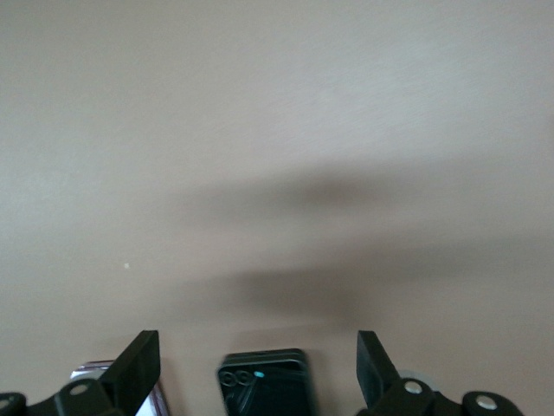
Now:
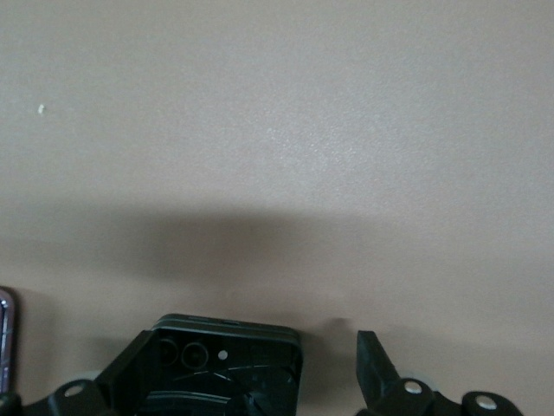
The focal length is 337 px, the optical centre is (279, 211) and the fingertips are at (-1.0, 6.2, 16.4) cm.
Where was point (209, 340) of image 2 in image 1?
[250, 368]
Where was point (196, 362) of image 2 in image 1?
[246, 381]
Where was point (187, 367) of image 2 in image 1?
[242, 384]
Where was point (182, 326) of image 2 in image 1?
[234, 362]
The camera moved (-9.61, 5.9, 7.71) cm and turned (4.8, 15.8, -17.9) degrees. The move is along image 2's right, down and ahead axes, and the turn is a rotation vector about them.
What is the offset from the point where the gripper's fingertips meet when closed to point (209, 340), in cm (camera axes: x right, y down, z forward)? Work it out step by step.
Same point in image 1: (250, 368)
Lens distortion: small
Without the rotation = (250, 368) rotated by (-4.8, -15.8, 17.9) degrees = (89, 385)
Parallax in x = 89 - 209 = -120 px
Pixels from centre = 89 - 279 = -190 px
Depth = (focal length · move right - pixels from centre · move ahead) / parallax = (337 · (-9.61) - (-190) · 7.71) / (-120) = (-3238.57 - (-1464.9)) / (-120) = -1773.67 / (-120) = 14.8 cm
Right of the camera = (x - centre x) · depth / focal length = (209 - 279) · 14.8 / 337 = -3.1 cm
Down from the camera = (y - centre y) · depth / focal length = (340 - 211) · 14.8 / 337 = 5.7 cm
From the fingertips = (right, down, depth) - fingertips = (-3.1, 5.7, 14.8) - (-1.0, 6.2, 16.4) = (-2.1, -0.5, -1.6) cm
Between the fingers? maybe
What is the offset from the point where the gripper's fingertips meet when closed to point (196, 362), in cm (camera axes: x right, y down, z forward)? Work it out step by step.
Same point in image 1: (246, 381)
Lens distortion: small
Without the rotation = (246, 381) rotated by (-4.8, -15.8, 17.9) degrees = (79, 399)
Parallax in x = 79 - 196 = -117 px
Pixels from centre = 79 - 279 = -200 px
Depth = (focal length · move right - pixels from centre · move ahead) / parallax = (337 · (-9.61) - (-200) · 7.71) / (-117) = (-3238.57 - (-1542)) / (-117) = -1696.57 / (-117) = 14.5 cm
Right of the camera = (x - centre x) · depth / focal length = (196 - 279) · 14.5 / 337 = -3.6 cm
Down from the camera = (y - centre y) · depth / focal length = (362 - 211) · 14.5 / 337 = 6.5 cm
From the fingertips = (right, down, depth) - fingertips = (-3.6, 6.5, 14.5) - (-1.0, 6.2, 16.4) = (-2.6, 0.3, -1.9) cm
Between the fingers? maybe
